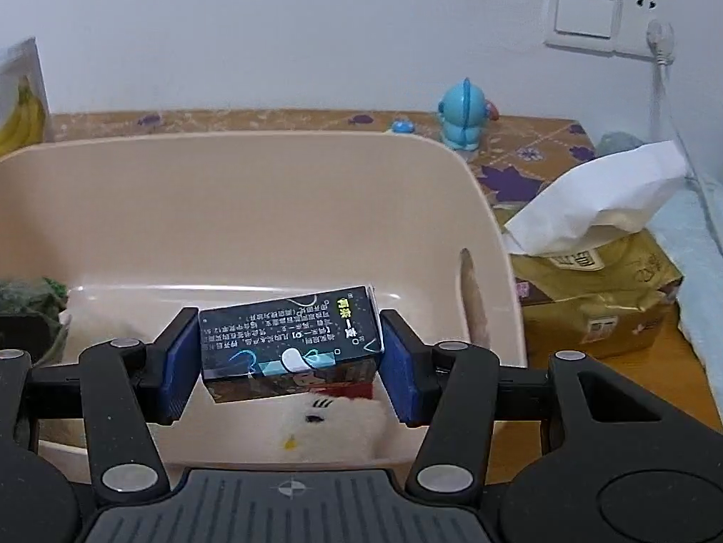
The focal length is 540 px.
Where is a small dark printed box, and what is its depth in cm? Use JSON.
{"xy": [317, 340], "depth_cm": 12.9}
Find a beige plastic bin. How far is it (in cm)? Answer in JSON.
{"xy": [151, 227], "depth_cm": 35.0}
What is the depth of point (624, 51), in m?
0.499
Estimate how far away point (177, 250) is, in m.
0.358
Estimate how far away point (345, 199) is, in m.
0.323
